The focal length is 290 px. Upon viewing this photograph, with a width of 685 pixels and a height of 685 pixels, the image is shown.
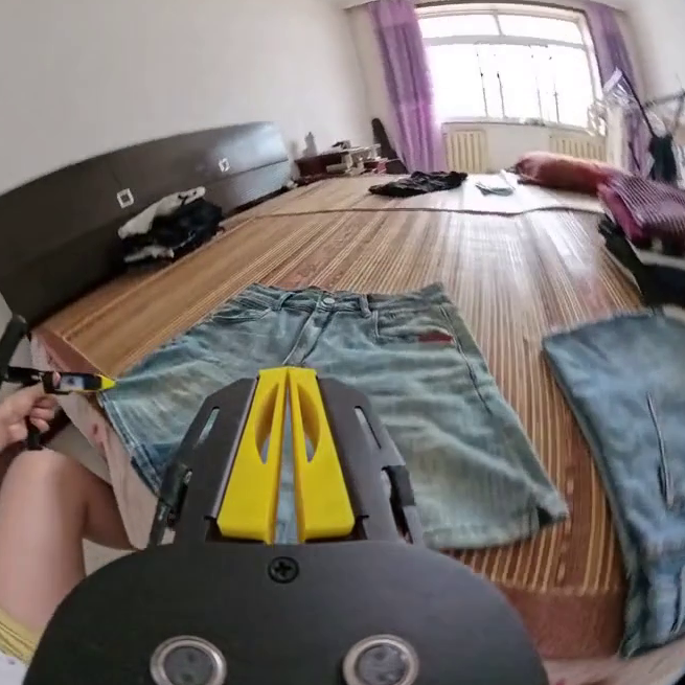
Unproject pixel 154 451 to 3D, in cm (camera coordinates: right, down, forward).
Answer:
(-27.4, 16.7, 36.5)

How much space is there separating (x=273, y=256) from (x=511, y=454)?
0.90 m

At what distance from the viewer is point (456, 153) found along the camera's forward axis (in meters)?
3.97

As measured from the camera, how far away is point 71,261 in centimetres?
103.8

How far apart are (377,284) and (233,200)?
1.81 m

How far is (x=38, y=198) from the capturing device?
0.81 meters

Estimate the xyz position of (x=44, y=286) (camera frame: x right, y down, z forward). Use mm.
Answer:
(-1414, -267, 925)

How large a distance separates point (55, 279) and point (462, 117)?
539.2 centimetres

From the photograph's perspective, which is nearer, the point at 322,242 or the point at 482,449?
the point at 482,449

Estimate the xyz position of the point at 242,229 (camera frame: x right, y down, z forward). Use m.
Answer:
(-0.488, -0.565, 1.348)

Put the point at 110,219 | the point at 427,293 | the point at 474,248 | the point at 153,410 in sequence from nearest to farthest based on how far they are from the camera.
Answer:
the point at 153,410
the point at 427,293
the point at 474,248
the point at 110,219

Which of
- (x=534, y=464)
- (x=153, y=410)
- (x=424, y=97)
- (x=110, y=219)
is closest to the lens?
(x=534, y=464)

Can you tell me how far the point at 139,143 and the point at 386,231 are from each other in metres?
1.58

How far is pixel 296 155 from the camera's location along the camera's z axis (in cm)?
264.1

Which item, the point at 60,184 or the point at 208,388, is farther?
the point at 60,184

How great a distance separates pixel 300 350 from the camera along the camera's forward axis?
52.5 cm

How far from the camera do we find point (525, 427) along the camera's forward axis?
37.8cm

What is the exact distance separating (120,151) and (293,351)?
1.73 m

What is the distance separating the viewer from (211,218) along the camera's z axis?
4.153ft

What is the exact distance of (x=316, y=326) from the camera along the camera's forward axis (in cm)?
58.2

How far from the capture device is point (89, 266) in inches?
44.44

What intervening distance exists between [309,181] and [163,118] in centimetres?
140.7

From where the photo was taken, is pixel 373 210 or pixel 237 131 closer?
pixel 373 210
